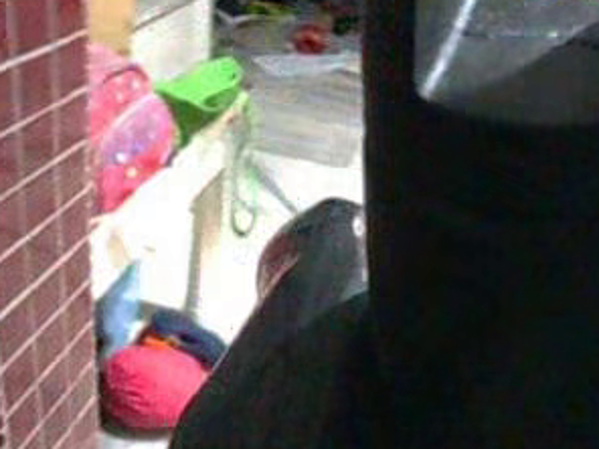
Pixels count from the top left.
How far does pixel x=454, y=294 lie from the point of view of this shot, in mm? About 60 millimetres from the camera.
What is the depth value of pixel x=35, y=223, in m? Close to 0.672 metres.
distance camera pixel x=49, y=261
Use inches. About 27.9 inches from the camera.
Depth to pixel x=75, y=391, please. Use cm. It's 82.9 centimetres away.
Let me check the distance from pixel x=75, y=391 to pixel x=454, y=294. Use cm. ~81.6 centimetres
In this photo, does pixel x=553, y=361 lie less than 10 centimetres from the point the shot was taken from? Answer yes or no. yes
